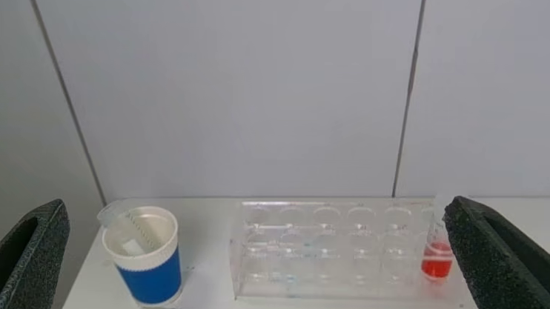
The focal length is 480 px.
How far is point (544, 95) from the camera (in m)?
0.52
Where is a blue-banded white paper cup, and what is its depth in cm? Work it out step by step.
Pixel: (149, 270)
Edges: (112, 258), (177, 253)
Size in the image = √((177 - 112)² + (258 - 253)²) = 65 px
True size ≈ 6.8 cm
Distance from the camera = focal length · true size / size in the image = 480 · 6.8 / 65 = 50.2 cm
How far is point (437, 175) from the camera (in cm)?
60.4
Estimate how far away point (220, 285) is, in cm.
57.6
